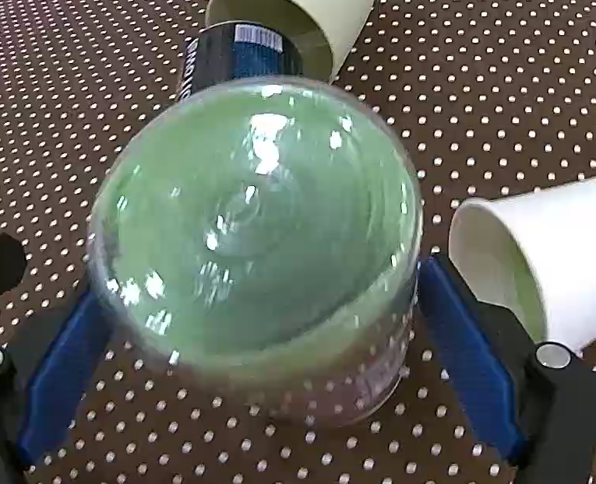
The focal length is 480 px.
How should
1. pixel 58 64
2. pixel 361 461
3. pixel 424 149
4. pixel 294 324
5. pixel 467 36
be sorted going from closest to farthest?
1. pixel 294 324
2. pixel 361 461
3. pixel 424 149
4. pixel 467 36
5. pixel 58 64

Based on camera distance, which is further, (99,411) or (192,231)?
(99,411)

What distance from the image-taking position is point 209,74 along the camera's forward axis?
0.648 ft

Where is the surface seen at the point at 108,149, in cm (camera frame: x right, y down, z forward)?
(-11.7, -5.4, 27.6)

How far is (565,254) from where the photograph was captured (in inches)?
5.19

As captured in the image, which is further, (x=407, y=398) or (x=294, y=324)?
(x=407, y=398)

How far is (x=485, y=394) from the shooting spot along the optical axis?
0.274ft

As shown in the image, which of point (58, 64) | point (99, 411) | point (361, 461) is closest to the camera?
point (361, 461)

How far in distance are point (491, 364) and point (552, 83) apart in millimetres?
215

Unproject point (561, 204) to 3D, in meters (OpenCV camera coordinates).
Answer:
(0.089, -0.009, 0.145)

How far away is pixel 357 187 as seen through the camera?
0.09 m

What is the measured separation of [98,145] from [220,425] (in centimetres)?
18.6

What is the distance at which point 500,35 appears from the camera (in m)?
0.26

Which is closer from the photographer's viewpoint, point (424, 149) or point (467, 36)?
point (424, 149)

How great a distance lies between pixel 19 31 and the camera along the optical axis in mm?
366

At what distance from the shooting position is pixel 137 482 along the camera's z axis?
0.616ft

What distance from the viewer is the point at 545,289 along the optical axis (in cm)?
12.7

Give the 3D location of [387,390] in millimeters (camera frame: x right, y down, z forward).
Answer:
(33, 57, 173)

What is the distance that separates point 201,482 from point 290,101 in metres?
0.17

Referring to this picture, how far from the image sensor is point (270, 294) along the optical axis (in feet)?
0.27

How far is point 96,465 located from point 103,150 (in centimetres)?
18.5

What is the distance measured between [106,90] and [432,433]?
28.4 centimetres

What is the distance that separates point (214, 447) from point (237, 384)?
12.6 cm
